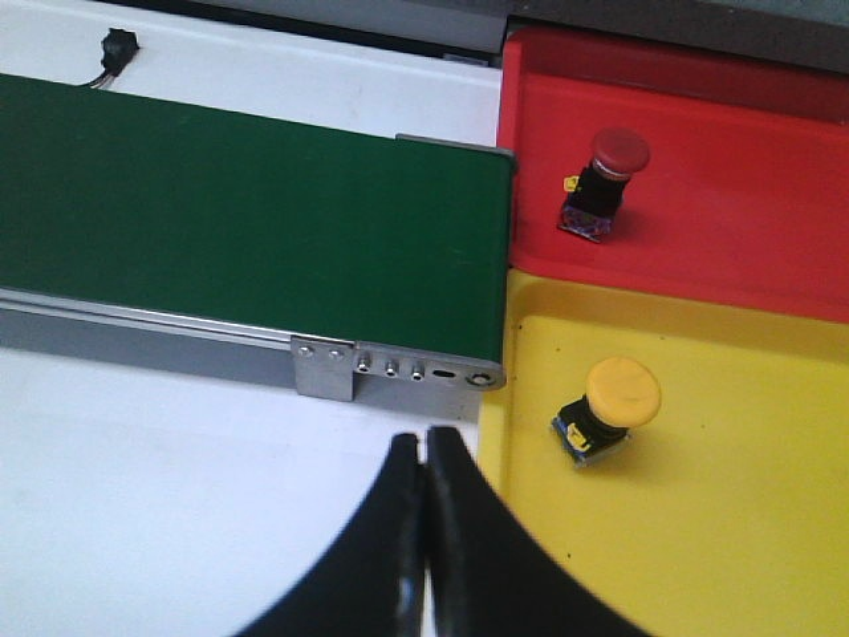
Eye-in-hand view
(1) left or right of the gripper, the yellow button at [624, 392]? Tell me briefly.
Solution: Going by the photo, right.
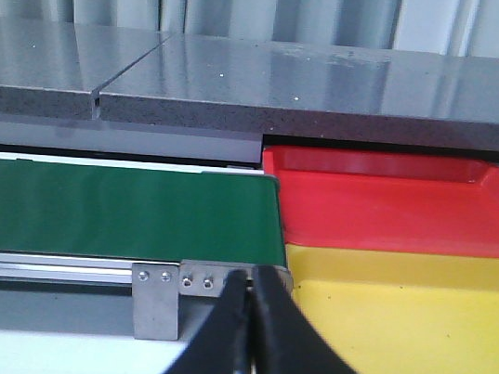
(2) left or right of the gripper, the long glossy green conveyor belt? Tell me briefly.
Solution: Going by the photo, left.
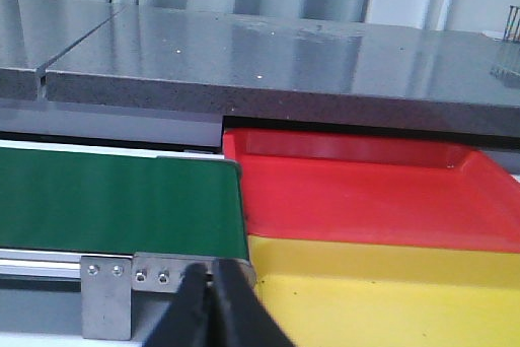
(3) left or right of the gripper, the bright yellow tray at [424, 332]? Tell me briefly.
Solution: Going by the photo, right.
